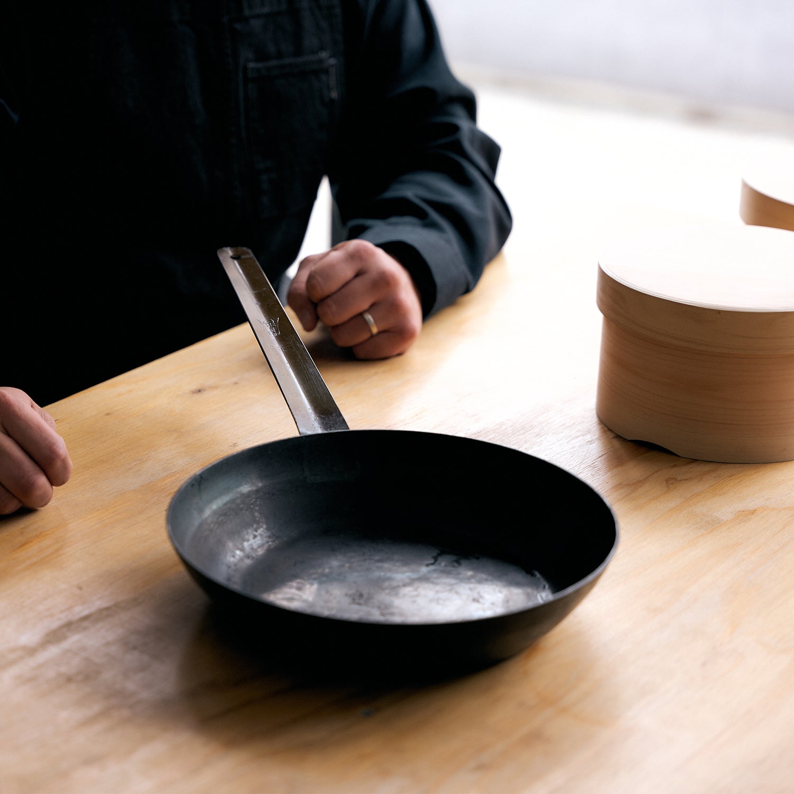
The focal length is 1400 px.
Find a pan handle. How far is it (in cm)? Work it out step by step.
Pixel: (282, 345)
Opposite edges: (230, 249), (325, 431)
Size in pixels = √((325 − 230)² + (431 − 249)²) = 205 px
Physical size ≈ 15.3 cm
Distance = focal length × physical size / size in pixels = 1400 × 15.3 / 205 = 104.5 cm
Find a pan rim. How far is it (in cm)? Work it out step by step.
Pixel: (401, 622)
Opposite edges: (166, 524), (617, 546)
Size in pixels = √((617 − 166)² + (546 − 524)²) = 452 px
Physical size ≈ 26.0 cm
Distance = focal length × physical size / size in pixels = 1400 × 26.0 / 452 = 80.5 cm
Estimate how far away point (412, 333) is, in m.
1.212
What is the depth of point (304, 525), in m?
0.935
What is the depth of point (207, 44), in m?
1.396
